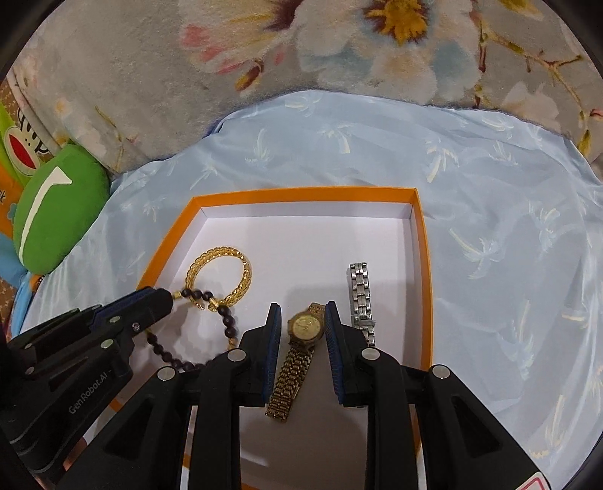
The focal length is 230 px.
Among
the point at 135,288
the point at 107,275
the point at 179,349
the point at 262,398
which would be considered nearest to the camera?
the point at 262,398

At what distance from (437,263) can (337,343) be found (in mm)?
106

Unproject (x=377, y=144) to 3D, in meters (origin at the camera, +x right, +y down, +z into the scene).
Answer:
(0.069, -0.100, 0.190)

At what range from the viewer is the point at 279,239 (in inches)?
7.47

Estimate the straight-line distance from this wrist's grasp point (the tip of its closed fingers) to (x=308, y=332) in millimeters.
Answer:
10

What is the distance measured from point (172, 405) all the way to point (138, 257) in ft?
0.76

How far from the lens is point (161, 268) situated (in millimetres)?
180

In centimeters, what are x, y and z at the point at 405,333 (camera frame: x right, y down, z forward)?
(6.1, 4.7, 12.3)

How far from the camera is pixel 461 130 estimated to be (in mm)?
179

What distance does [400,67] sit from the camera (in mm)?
186

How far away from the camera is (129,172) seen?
0.37m

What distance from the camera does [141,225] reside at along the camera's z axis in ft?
0.82

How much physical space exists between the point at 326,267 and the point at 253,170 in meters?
0.13

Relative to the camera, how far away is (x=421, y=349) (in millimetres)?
102

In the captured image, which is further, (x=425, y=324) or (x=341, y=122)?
(x=341, y=122)

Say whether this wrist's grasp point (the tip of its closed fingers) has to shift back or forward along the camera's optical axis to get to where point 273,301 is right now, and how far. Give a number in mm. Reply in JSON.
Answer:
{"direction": "forward", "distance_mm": 29}

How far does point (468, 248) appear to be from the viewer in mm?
145

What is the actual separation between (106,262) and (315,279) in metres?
0.28

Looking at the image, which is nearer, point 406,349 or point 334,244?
point 406,349

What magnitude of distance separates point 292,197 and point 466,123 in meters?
0.22

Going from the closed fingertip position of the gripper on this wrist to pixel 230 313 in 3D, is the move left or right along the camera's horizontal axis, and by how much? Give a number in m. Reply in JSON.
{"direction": "left", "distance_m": 0.053}

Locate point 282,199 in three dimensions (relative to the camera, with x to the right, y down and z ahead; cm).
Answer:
(-1.7, -4.5, 19.2)

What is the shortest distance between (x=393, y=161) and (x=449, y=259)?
95mm

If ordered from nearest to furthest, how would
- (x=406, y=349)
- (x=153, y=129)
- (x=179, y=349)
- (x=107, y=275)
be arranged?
(x=406, y=349), (x=179, y=349), (x=107, y=275), (x=153, y=129)

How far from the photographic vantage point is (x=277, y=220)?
0.20m

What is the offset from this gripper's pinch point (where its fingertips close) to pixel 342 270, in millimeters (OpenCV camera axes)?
(26, -25, 31)

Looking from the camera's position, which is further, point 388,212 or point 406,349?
point 388,212
